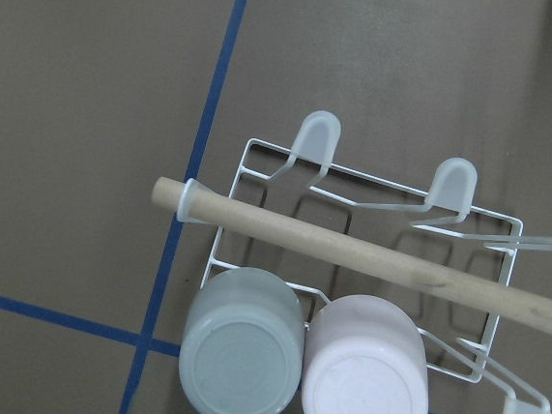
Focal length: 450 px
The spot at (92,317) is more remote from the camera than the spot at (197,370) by 158 mm.
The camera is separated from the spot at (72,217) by 370 mm.
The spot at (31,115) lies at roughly 377 mm from the camera.
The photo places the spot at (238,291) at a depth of 233 mm.
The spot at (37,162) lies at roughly 374 mm from the camera.
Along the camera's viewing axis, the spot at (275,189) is 369 mm out.
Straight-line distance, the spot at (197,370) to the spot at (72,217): 222 mm.
